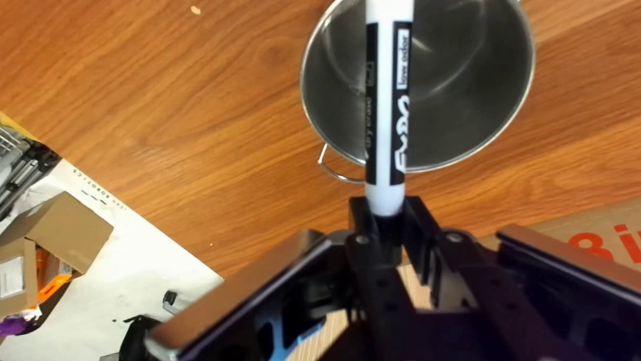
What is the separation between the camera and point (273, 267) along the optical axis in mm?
113

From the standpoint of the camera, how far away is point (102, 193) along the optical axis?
1.396 meters

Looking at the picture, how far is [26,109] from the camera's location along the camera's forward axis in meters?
0.291

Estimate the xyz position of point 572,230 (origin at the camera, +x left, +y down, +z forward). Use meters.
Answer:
(-0.188, 0.037, 0.287)

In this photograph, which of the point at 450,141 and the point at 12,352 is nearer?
the point at 450,141

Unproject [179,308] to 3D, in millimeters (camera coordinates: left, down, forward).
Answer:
(694, 628, 1910)

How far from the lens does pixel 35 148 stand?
4.163ft

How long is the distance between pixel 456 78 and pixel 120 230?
1.576 metres

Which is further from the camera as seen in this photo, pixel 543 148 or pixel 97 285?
pixel 97 285

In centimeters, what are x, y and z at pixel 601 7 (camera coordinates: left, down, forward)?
(-14.2, -8.8, 19.4)

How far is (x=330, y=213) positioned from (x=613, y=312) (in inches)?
9.29

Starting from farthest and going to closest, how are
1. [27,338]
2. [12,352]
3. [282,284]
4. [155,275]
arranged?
[12,352], [27,338], [155,275], [282,284]

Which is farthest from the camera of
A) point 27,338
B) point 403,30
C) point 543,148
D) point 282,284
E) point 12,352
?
point 12,352

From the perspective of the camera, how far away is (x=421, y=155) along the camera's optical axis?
19.7 cm

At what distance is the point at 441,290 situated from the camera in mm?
121

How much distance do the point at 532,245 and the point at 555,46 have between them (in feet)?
0.477

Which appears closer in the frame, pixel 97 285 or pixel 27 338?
pixel 97 285

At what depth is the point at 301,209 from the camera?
0.326m

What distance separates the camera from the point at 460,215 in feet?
1.006

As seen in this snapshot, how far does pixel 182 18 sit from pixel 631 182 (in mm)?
313

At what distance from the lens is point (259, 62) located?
23.9cm

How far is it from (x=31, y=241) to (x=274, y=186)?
1281 millimetres

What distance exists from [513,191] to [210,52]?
0.231 meters
